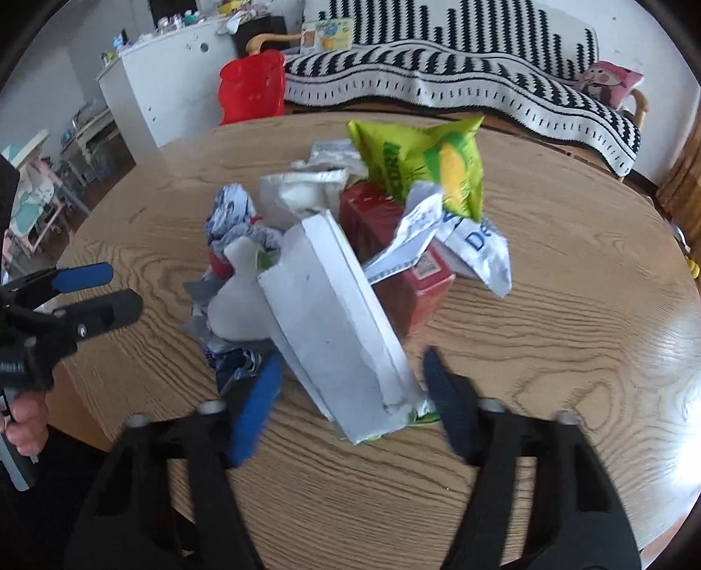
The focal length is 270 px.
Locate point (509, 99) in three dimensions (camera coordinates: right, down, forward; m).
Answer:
(0.509, -0.608, 0.593)

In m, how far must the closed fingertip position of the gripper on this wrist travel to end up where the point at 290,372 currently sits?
0.055

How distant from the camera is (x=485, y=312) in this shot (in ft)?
0.558

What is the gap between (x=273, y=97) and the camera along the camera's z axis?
0.796 meters

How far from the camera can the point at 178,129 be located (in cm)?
99.7

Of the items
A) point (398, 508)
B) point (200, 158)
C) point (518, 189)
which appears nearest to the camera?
point (398, 508)

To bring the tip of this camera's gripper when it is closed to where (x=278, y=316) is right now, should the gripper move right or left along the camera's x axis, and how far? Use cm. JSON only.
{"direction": "left", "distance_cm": 2.9}

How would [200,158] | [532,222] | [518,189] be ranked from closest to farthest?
[532,222] → [518,189] → [200,158]

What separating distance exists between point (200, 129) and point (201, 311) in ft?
5.004

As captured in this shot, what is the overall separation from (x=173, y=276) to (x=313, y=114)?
36.7 cm

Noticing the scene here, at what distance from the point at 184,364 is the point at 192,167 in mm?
348

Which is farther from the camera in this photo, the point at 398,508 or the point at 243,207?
the point at 243,207

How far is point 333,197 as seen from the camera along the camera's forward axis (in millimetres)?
167

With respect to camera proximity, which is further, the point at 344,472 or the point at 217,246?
the point at 217,246

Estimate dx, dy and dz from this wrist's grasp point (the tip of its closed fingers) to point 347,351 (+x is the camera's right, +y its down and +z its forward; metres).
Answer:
(-0.003, -0.013, -0.034)

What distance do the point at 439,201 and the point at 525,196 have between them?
0.205 meters

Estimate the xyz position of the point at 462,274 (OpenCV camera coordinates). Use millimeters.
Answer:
(83, -10, 190)

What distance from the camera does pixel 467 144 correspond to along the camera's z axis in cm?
12.5

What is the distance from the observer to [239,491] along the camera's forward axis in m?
0.119

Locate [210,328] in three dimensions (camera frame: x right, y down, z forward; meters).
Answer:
(-0.082, 0.024, 0.140)

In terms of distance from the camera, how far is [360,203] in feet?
0.512

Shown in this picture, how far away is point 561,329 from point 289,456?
0.204m

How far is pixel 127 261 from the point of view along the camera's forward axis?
251 mm

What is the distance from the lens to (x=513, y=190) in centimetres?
24.1

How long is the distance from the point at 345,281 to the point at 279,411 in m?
0.103

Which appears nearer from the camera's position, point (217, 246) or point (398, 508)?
point (398, 508)

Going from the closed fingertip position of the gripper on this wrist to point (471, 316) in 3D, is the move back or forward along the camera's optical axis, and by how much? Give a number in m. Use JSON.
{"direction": "forward", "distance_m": 0.041}
